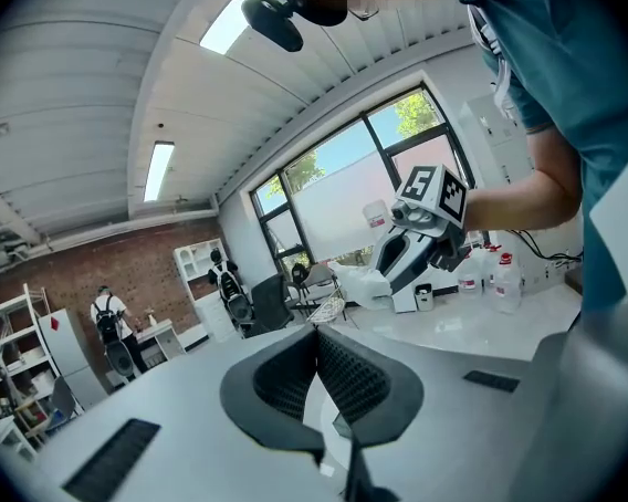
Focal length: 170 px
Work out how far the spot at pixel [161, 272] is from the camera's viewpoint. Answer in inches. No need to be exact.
about 123 in
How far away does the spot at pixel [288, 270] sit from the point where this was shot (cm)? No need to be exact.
about 426 cm
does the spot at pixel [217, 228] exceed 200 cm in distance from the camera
yes
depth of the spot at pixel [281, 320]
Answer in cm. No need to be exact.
about 206 cm
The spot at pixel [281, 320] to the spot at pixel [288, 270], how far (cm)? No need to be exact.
about 225 cm
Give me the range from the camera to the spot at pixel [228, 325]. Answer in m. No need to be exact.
about 3.43 m
